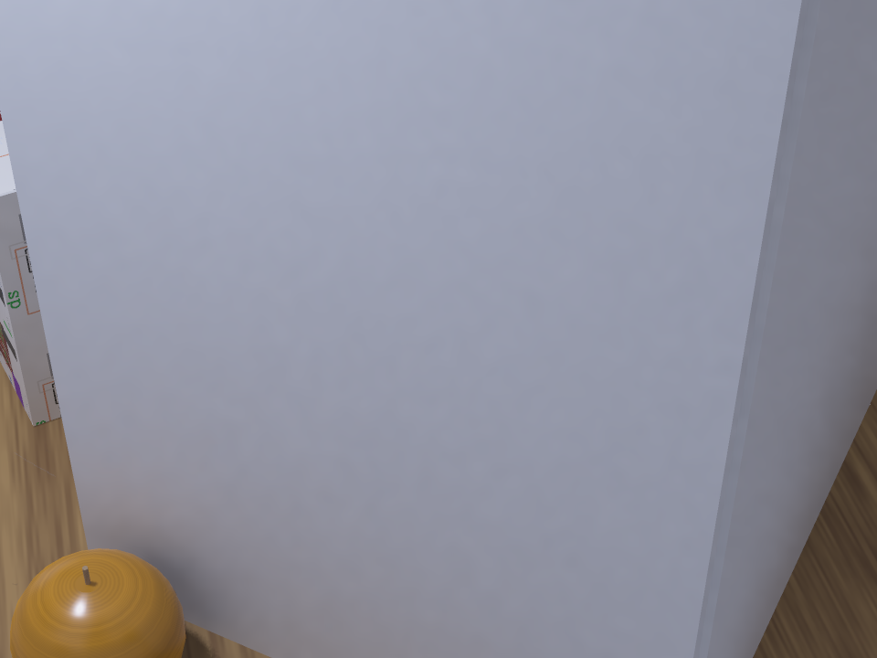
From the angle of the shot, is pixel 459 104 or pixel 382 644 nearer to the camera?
pixel 459 104

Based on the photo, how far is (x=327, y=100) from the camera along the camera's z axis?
583 millimetres

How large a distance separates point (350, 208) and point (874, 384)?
43.9cm

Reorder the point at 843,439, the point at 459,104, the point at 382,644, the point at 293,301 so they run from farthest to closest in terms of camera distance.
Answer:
the point at 843,439, the point at 382,644, the point at 293,301, the point at 459,104

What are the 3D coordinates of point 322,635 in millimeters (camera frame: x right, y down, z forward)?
(-54, 142, 787)

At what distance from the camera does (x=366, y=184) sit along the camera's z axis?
0.598m

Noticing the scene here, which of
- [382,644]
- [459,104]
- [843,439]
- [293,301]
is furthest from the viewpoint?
[843,439]

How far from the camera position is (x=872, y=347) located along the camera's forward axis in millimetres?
879

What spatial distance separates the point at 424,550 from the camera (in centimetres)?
71.1

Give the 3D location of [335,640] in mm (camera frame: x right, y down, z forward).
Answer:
(-47, 144, 784)

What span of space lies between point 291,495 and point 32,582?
5.39 inches

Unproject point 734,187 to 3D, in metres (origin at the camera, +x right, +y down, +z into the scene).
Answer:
(0.091, -0.044, 0.525)

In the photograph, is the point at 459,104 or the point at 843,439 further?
the point at 843,439

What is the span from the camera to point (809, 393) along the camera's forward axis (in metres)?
0.715

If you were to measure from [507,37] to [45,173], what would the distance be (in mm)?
233

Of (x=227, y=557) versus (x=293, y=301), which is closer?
(x=293, y=301)

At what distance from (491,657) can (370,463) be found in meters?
0.109

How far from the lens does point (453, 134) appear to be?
566 millimetres

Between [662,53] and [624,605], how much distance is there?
25.2cm

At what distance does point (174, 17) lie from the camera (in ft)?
1.946

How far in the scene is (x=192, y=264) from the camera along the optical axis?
67.0cm

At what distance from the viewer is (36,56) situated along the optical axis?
0.639 m

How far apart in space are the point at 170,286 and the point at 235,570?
0.547 ft
